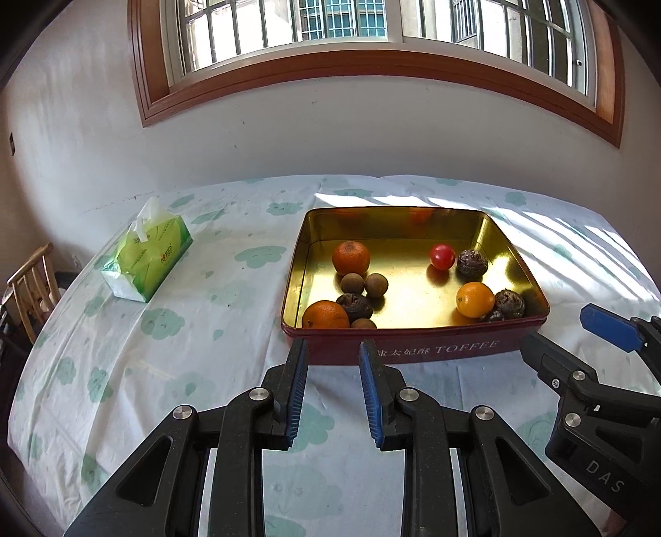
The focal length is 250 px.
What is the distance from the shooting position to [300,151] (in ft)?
1.954

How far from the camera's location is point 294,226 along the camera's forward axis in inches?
14.48

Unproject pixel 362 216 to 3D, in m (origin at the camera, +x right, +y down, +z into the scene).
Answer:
(0.037, -0.078, 0.307)

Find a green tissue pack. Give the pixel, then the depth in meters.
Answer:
(149, 256), 0.276 meters

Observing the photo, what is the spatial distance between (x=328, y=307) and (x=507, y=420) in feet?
0.602

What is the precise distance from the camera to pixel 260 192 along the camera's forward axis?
469 mm

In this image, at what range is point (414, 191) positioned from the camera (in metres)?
0.427

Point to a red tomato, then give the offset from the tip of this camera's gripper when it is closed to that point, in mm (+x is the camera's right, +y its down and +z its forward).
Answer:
(442, 256), offset (124, -60, 134)

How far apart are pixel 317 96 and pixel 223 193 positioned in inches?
12.62

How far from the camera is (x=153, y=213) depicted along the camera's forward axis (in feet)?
0.913

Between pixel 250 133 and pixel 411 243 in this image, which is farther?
pixel 250 133

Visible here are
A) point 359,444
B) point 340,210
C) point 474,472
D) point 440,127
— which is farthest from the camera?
point 440,127

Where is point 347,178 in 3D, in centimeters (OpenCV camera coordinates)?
(3.1, -20.1, 48.1)

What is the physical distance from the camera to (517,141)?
0.457m

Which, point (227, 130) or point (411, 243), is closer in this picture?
point (411, 243)

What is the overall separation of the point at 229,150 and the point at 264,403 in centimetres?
72.3

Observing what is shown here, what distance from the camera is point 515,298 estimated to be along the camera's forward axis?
20.4 cm

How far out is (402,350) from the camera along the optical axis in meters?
0.187

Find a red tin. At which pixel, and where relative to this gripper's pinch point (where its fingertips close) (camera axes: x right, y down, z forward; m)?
(413, 351), offset (0.064, 0.022, 0.057)

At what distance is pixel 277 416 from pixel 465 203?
45.7cm

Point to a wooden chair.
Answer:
(32, 289)
